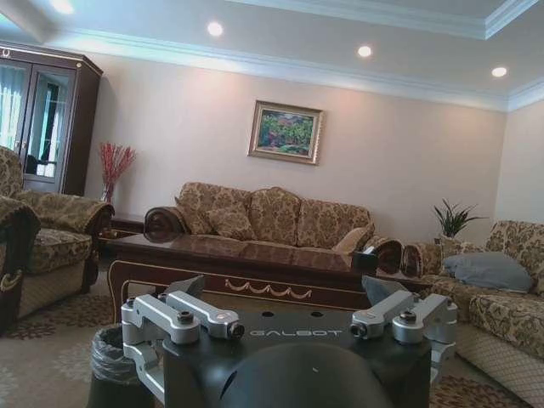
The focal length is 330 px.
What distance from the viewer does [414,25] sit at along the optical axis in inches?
112.52

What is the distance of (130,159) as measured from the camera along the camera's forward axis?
3.716m

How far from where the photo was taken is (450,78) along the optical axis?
3708mm

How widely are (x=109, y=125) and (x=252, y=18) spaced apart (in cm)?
198.3

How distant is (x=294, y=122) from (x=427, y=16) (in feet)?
5.238

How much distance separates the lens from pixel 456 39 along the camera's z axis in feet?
9.673

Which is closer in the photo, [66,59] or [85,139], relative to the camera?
[66,59]

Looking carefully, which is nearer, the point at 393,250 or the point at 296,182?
the point at 393,250

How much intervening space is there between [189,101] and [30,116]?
1.600 m

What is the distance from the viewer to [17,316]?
5.481ft

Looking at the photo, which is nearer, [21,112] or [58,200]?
[58,200]

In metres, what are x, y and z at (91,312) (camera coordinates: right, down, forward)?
(-1.080, 0.652, 2.025)

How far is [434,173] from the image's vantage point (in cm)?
386.1

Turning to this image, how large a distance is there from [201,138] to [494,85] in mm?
3369

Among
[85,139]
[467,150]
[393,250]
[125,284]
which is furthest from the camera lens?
[467,150]

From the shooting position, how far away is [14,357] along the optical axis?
1410mm

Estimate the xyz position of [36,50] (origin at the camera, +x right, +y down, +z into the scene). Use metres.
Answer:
(-2.327, -1.565, 3.318)

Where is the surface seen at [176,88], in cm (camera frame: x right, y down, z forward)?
(-104.4, -134.1, 379.1)

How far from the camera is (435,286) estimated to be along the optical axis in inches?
88.61

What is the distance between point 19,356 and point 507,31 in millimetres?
3936

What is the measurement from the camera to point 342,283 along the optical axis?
1.739 m

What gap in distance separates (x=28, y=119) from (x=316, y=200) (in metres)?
3.068

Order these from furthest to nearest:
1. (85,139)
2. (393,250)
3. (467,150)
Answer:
(467,150)
(85,139)
(393,250)
